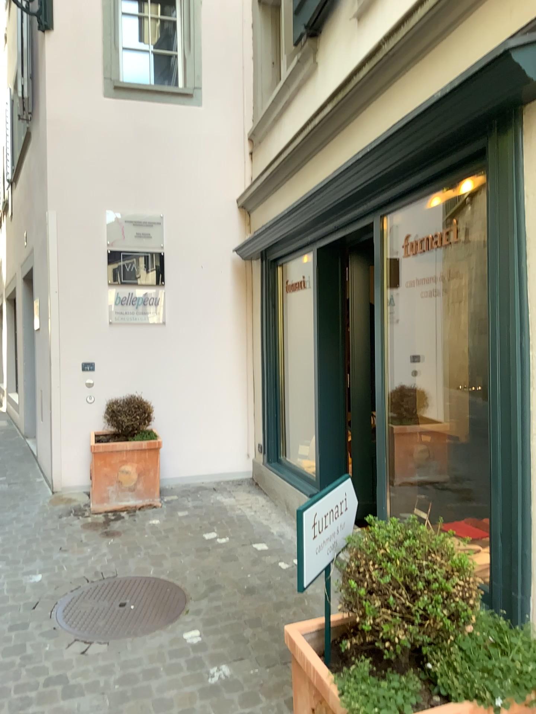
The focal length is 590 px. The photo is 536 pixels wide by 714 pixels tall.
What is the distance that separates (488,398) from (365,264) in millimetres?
2180

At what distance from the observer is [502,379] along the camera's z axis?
6.87ft

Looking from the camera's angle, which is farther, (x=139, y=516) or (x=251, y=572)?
(x=139, y=516)

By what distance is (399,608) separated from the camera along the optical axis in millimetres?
1615

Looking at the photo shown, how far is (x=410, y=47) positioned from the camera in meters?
2.56

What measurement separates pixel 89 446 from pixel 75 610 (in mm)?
1828

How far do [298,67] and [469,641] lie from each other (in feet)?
13.0

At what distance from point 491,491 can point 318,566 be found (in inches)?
30.7

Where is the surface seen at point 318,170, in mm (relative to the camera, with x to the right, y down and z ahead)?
(318, -1196, 3846)

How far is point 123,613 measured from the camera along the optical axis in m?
3.14

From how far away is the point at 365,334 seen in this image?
4184 mm

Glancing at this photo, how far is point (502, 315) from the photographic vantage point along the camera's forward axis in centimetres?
209

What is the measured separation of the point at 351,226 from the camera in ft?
11.6

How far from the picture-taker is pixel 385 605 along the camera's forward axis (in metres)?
1.67

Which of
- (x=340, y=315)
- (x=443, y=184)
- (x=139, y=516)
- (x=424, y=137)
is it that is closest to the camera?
(x=424, y=137)

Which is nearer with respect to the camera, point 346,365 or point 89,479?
point 346,365

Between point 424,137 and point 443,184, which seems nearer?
point 424,137

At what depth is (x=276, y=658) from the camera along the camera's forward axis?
8.78ft

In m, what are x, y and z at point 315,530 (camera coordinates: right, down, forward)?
(0.14, 0.52, 1.77)

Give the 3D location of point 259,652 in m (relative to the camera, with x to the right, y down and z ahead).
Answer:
(-0.04, 1.37, 2.73)

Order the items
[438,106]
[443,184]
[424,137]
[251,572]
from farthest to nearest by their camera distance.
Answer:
[251,572]
[443,184]
[424,137]
[438,106]

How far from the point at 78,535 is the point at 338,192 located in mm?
2945

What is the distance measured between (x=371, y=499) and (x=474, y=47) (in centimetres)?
298
